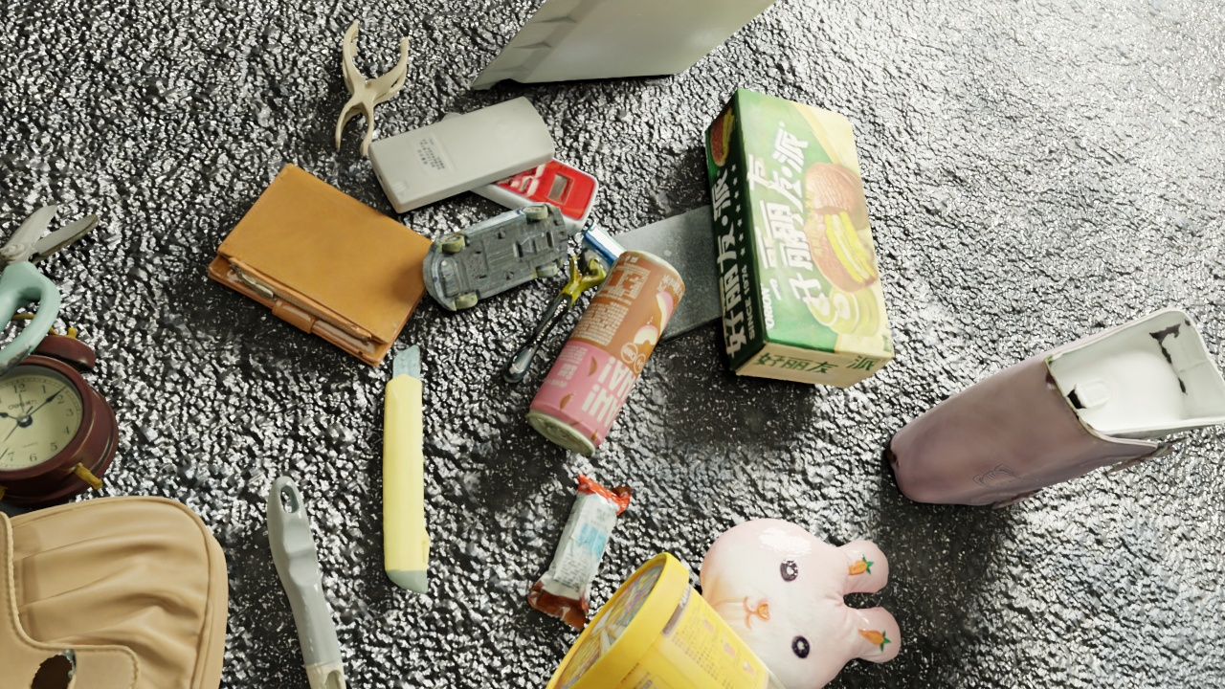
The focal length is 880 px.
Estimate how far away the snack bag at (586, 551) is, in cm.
60.3
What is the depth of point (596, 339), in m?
0.60
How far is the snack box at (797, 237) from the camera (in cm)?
71.5
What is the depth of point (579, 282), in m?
0.65
